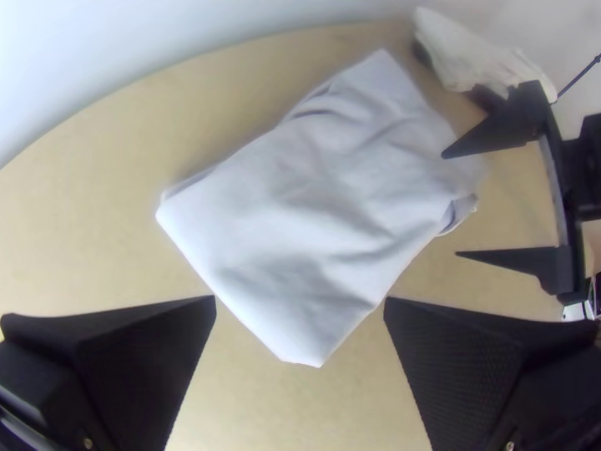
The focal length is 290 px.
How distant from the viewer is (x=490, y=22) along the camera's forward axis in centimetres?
74.4

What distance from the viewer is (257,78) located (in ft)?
1.074

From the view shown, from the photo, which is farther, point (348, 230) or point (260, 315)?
point (348, 230)

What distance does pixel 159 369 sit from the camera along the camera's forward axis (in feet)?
0.214

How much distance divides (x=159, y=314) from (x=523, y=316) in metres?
0.430

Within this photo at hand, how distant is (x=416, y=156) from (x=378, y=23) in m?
0.428

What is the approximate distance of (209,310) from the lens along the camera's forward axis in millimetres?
103

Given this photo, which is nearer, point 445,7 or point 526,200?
point 526,200

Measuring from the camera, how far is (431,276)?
0.922ft

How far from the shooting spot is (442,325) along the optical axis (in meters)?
0.069

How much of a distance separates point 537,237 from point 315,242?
1.357 ft

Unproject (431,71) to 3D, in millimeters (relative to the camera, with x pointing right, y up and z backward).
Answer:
(250, 294, -450)

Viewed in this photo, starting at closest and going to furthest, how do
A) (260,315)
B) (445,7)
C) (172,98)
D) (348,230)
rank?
(260,315) < (348,230) < (172,98) < (445,7)

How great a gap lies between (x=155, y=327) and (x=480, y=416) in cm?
8.5

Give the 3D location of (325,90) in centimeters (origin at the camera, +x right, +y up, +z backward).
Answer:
(2.6, 13.7, -26.9)

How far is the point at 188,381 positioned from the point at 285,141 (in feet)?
0.657

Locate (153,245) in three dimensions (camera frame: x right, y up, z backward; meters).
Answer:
(-0.126, -0.017, -0.224)

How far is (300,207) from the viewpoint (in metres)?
0.225

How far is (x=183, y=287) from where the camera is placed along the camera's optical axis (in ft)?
0.717

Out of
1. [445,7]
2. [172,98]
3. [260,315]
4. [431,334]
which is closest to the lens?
[431,334]

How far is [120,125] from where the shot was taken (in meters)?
0.258

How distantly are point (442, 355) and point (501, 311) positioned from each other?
0.318m

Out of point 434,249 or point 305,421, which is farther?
point 434,249
